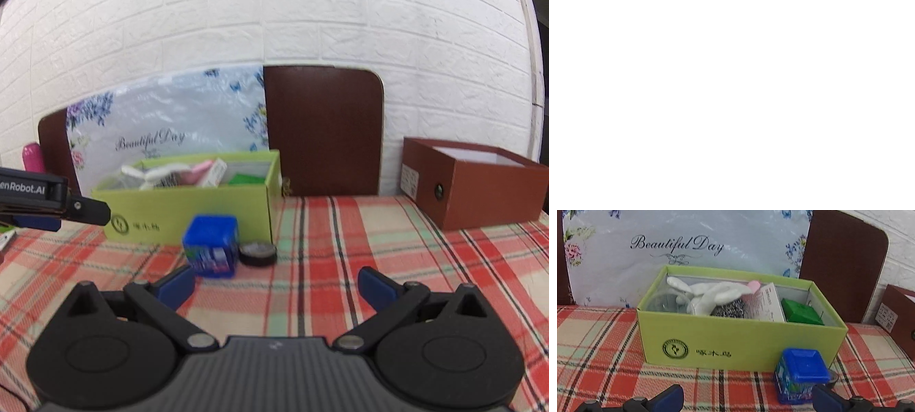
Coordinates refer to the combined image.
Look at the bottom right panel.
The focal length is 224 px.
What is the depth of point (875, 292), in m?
0.50
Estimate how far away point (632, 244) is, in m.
0.34
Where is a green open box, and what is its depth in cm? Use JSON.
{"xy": [742, 345], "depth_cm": 28.4}
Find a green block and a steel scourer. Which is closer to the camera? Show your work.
Green block: pixel (802, 310), depth ≈ 35.8 cm
Steel scourer: pixel (729, 309), depth ≈ 29.5 cm
Comparison: 29.5 < 35.8
Answer: steel scourer
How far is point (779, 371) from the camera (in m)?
0.29
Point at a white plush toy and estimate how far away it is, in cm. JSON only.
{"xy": [708, 296], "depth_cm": 30.0}
